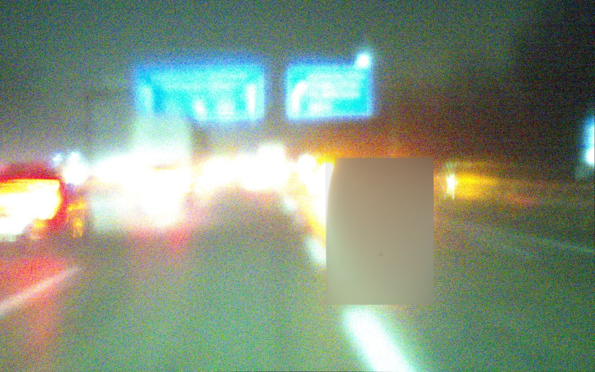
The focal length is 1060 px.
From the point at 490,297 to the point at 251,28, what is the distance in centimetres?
6558

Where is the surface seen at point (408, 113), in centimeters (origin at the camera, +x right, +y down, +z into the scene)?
(826, -493, 7732)

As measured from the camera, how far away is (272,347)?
903 centimetres

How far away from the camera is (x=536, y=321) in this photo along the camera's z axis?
10.9 metres

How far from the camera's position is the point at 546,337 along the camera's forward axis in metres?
9.87

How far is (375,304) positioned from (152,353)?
376 centimetres

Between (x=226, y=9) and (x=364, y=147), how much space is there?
14077mm

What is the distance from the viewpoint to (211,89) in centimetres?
7723

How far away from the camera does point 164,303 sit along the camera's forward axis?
11757 mm

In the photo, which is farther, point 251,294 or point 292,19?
point 292,19

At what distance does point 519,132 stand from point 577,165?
6.38ft

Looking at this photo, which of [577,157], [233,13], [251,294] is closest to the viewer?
[251,294]

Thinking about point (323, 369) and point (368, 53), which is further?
point (368, 53)

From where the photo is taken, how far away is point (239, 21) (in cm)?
7671

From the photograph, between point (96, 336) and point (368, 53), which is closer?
point (96, 336)

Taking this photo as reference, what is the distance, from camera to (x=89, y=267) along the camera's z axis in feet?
52.1

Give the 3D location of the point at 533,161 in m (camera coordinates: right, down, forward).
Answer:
(7.17, -0.62, 31.93)

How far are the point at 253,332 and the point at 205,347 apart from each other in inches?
37.8

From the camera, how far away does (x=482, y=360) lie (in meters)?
8.68

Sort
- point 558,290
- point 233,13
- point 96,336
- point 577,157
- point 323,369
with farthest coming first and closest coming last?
point 233,13 > point 577,157 > point 558,290 > point 96,336 > point 323,369

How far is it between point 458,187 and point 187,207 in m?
18.7

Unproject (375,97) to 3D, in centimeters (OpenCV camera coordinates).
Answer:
(584, -613, 7742)

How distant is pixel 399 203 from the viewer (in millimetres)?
30627
